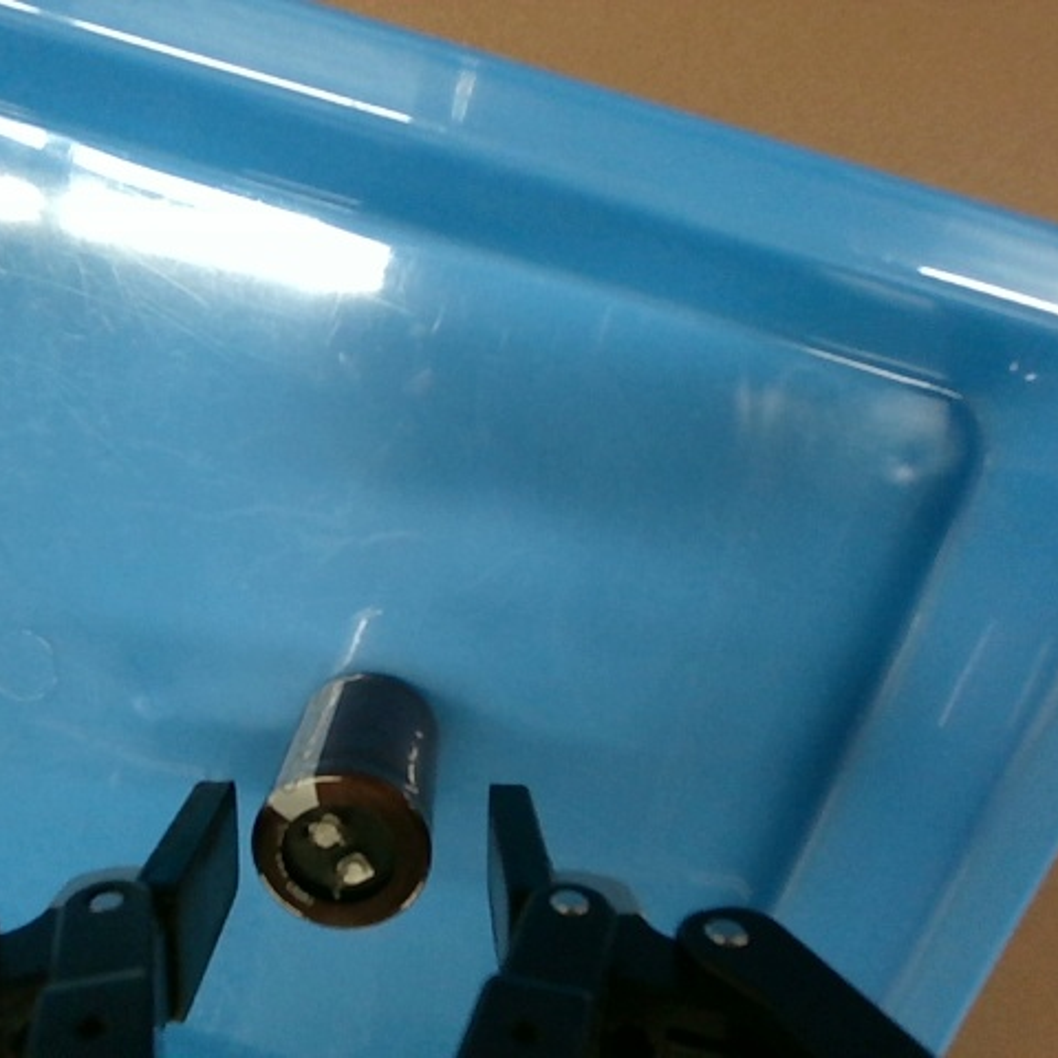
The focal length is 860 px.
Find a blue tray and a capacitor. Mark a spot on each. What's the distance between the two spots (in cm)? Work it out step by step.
Blue tray: at (693, 285), depth ≈ 15.0 cm
Capacitor: at (340, 805), depth ≈ 13.8 cm
Gap across the image ≈ 10.7 cm
Depth gap = 15.0 - 13.8 = 1.2 cm
Straight-line distance = √(gap across the image² + depth gap²) = √(10.7² + 1.2²) = 10.8 cm
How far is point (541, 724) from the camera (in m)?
0.178
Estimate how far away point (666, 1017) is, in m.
0.103
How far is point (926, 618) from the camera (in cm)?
16.5
